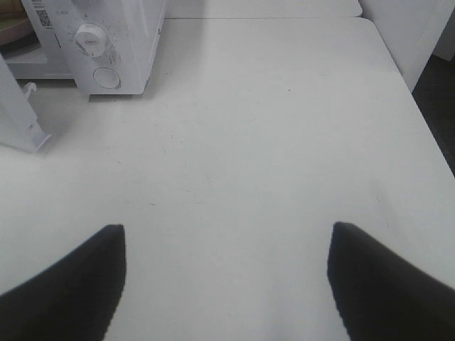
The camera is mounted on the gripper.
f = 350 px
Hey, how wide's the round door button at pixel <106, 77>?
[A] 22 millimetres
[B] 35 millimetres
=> [B]
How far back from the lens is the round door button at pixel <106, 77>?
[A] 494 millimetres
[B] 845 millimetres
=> [A]
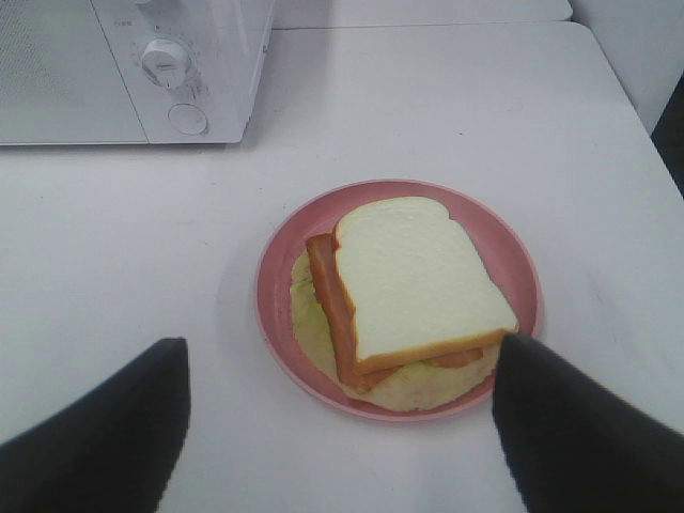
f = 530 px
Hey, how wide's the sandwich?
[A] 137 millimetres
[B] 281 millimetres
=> [A]
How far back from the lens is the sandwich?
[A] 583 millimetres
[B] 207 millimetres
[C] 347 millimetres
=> [C]
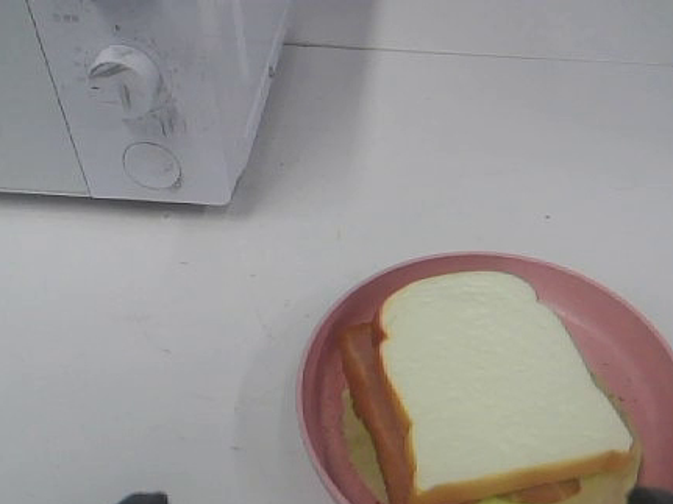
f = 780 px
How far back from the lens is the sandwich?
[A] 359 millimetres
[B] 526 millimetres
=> [A]
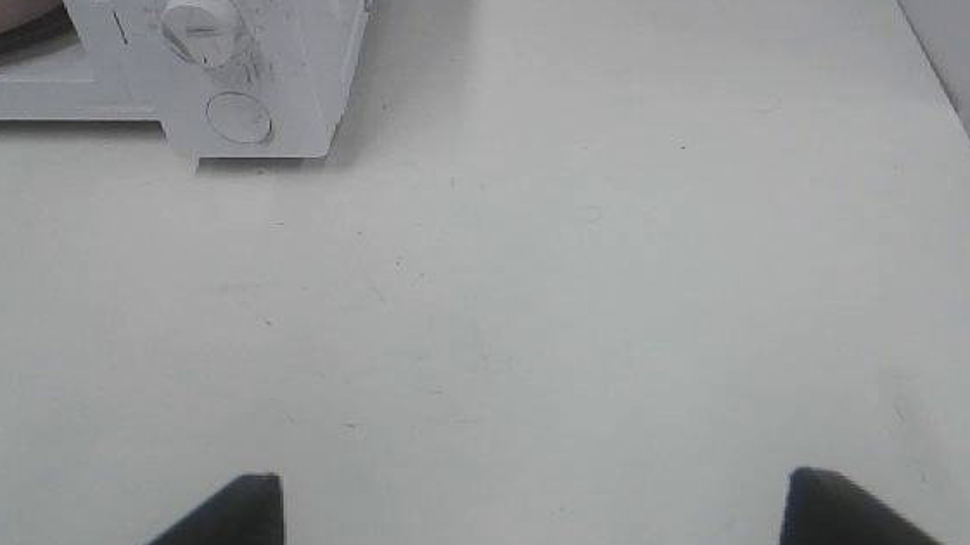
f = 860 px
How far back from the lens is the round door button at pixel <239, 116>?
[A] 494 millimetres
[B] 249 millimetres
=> [A]
